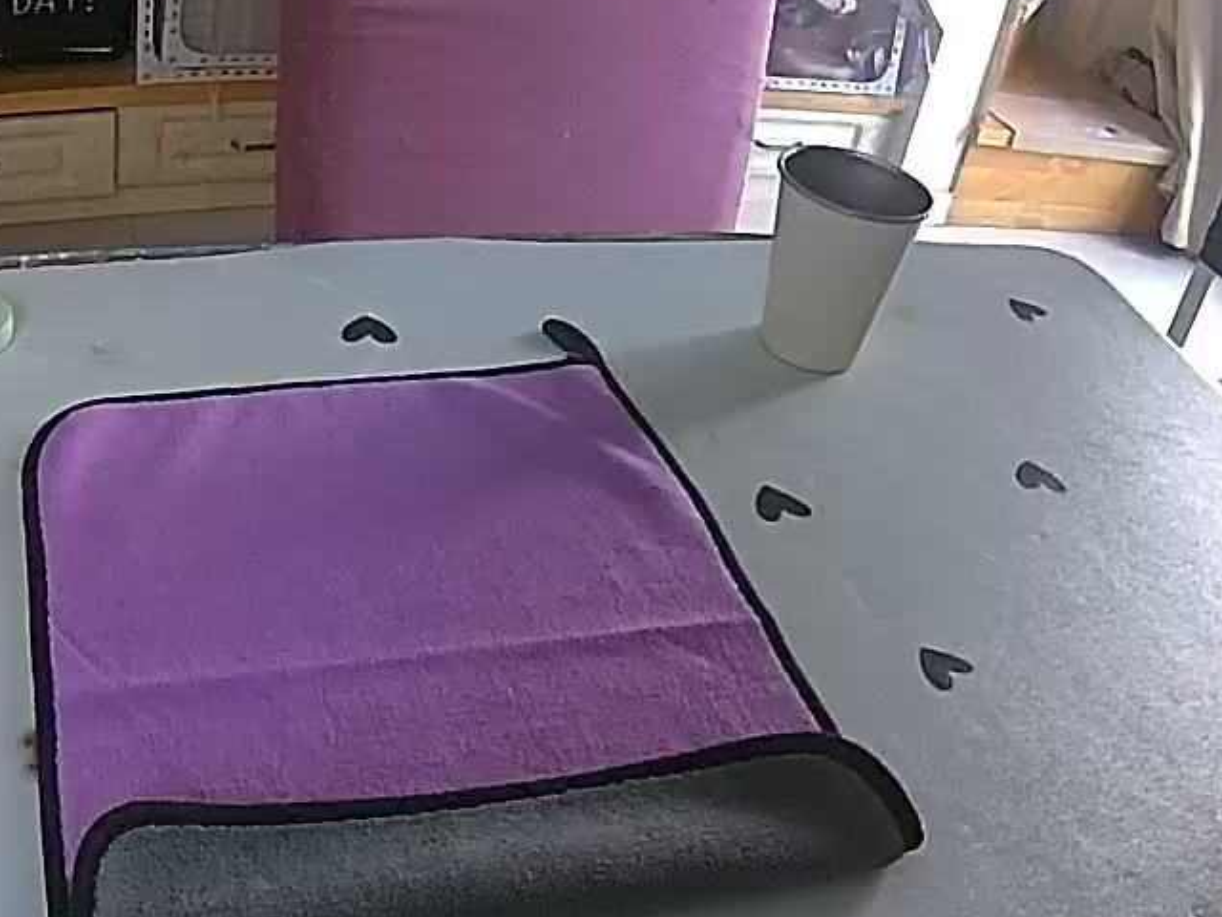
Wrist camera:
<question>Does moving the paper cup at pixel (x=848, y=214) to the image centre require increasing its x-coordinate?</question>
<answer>No.</answer>
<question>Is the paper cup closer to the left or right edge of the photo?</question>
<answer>Right.</answer>
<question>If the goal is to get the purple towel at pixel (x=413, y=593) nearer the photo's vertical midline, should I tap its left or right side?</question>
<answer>Left.</answer>
